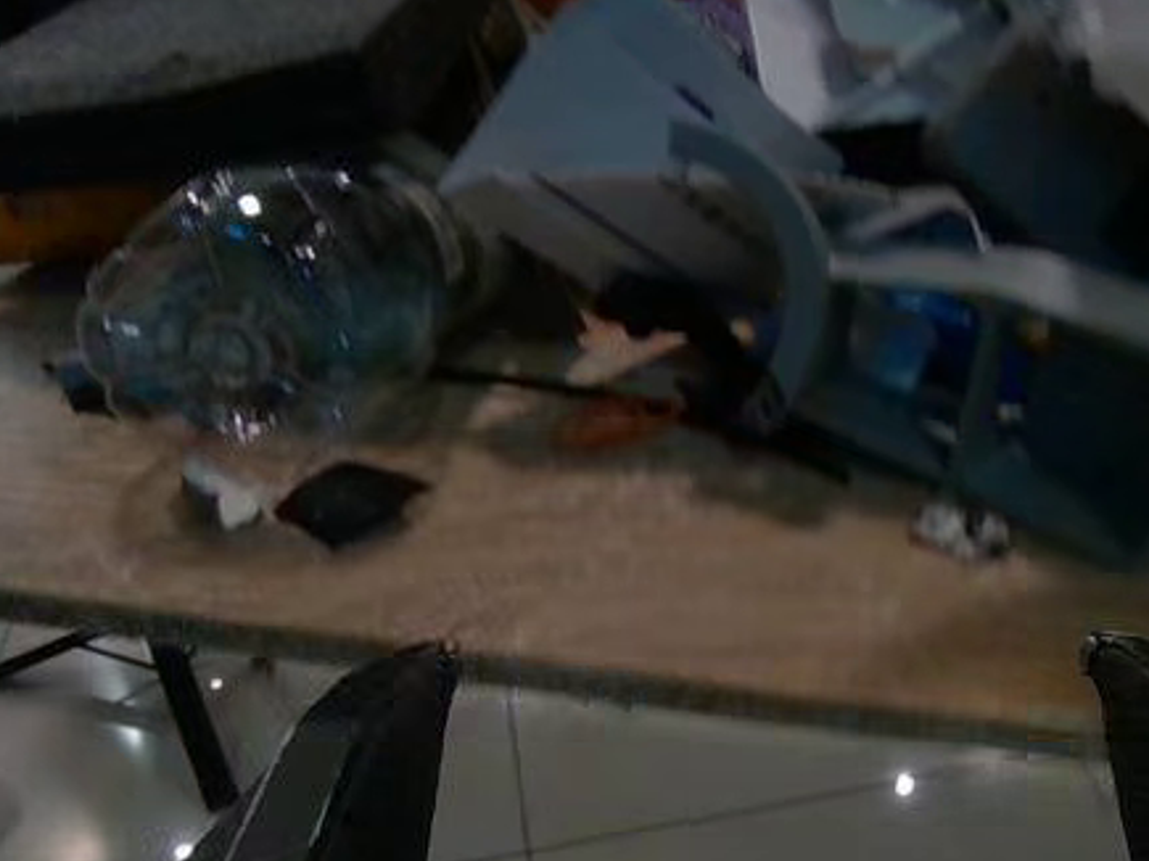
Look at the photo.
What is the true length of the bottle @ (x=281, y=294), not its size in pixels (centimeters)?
Around 8.6 cm long.
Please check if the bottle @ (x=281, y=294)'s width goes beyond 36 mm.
Yes
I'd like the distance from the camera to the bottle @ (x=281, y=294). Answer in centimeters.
Estimated at 21.6 cm.
